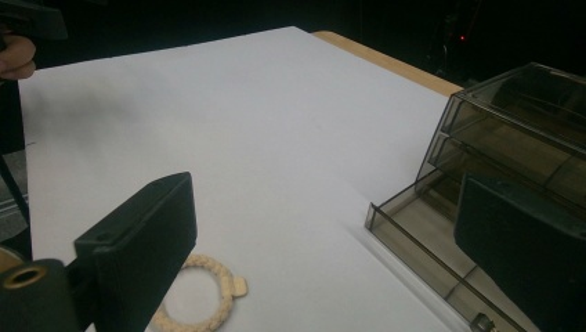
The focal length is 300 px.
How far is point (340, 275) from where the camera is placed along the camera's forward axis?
21.9cm

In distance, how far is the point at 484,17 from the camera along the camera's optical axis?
178.5 cm

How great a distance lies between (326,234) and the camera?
0.807 feet

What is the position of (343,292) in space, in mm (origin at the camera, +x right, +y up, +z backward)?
(35, -88, -209)

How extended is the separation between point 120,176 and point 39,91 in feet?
0.794

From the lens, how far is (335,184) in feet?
0.958

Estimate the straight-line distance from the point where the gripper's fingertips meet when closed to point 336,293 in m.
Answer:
0.128

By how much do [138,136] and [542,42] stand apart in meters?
1.980

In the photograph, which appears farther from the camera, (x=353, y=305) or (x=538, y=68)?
(x=538, y=68)

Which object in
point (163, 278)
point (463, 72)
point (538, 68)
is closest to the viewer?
point (163, 278)

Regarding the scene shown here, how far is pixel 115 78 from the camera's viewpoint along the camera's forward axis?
0.450 meters

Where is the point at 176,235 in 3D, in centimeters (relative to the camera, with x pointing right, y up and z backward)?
(-3.1, -1.9, -8.0)

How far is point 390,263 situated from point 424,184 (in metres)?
0.082

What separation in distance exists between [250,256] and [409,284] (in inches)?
4.63

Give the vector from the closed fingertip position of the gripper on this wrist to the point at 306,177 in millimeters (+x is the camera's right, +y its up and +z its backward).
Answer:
(5, -5, -185)

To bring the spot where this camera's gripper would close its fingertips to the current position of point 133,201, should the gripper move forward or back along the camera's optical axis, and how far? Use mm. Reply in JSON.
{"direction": "back", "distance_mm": 38}

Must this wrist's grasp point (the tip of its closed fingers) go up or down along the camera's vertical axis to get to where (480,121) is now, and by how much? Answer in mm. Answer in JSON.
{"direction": "up", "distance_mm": 39}

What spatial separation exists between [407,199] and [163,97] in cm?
33.9

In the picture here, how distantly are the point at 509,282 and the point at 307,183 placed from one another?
22.1cm

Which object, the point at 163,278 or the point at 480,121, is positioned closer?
the point at 163,278

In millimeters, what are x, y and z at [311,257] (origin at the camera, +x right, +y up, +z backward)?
(15, -70, -229)

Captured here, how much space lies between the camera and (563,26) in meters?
1.451

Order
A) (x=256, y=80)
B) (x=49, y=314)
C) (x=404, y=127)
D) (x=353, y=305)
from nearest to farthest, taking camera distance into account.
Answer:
(x=49, y=314)
(x=353, y=305)
(x=404, y=127)
(x=256, y=80)

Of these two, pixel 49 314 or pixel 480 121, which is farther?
pixel 480 121

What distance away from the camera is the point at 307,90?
44.4 cm

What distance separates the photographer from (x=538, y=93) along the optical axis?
27.6 centimetres

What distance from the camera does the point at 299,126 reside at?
14.52 inches
